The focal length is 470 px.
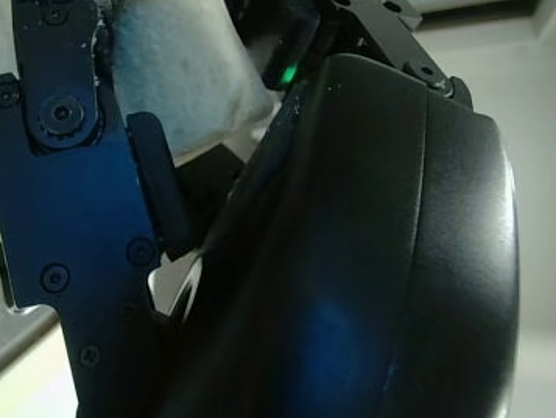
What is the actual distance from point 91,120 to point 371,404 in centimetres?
5.2

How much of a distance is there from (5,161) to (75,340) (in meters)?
0.029

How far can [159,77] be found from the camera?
88 millimetres

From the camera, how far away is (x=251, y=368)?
0.057m

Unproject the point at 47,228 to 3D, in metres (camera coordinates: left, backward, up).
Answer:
(0.035, -0.066, -0.003)

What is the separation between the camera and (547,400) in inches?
154.87

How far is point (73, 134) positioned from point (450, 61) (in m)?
5.700

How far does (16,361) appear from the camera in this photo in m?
0.154

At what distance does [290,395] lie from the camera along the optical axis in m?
0.055

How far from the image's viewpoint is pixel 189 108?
90 mm

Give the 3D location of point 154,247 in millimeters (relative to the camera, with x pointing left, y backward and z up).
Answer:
(19, -71, -6)

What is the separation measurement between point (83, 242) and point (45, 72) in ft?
0.089

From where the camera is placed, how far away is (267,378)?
56 mm

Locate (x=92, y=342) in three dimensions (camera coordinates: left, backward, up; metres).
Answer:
(0.027, -0.068, -0.020)

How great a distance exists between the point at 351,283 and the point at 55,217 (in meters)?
0.043

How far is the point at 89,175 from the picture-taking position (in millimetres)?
68

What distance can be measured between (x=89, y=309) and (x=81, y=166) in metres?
0.022

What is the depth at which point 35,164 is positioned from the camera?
2.58 inches
